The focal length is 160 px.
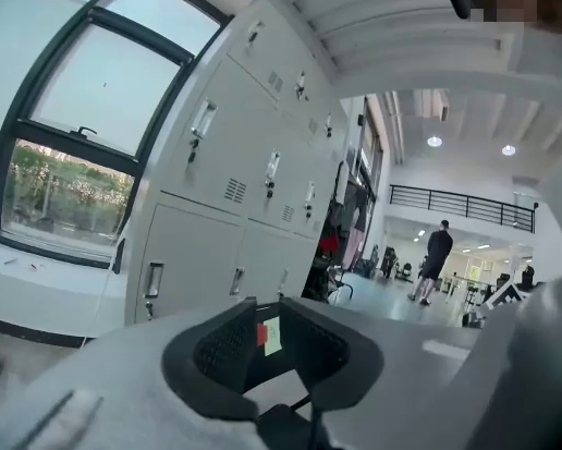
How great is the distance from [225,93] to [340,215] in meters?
1.541

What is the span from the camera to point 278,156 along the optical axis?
58.5cm

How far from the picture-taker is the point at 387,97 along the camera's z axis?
3.584 m

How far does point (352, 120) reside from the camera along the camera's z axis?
2212mm

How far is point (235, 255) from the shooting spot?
0.534m

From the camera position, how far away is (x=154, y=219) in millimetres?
318

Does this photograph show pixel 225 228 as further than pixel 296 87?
No

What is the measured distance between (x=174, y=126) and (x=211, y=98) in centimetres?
13.4

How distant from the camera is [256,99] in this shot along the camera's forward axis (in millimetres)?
449

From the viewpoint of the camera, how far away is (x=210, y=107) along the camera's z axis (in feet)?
1.150

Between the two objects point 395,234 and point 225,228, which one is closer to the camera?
point 225,228

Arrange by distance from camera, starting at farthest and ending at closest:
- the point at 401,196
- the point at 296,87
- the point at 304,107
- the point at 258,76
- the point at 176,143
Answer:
the point at 401,196
the point at 304,107
the point at 296,87
the point at 258,76
the point at 176,143

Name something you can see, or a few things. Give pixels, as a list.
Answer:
- chair (270, 363)
- person (438, 260)

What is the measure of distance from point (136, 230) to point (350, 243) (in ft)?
6.395

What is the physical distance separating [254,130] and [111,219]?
1.029 meters

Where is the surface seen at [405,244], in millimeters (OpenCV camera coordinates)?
(5043, 822, 5868)

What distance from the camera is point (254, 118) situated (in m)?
0.463

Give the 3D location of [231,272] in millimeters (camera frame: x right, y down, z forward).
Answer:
(-167, 166, 535)
